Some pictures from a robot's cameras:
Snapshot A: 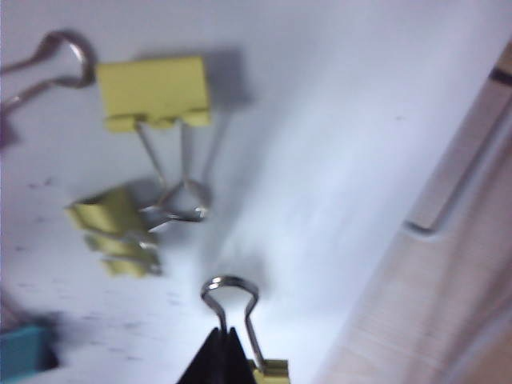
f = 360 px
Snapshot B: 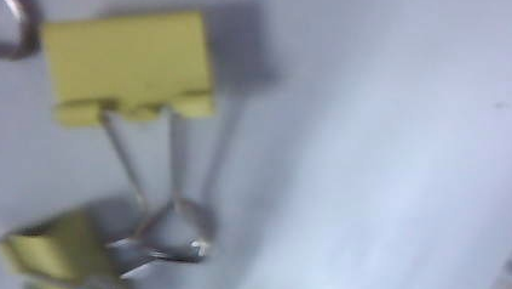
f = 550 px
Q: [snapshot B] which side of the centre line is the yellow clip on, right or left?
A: left
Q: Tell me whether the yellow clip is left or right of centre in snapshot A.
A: left
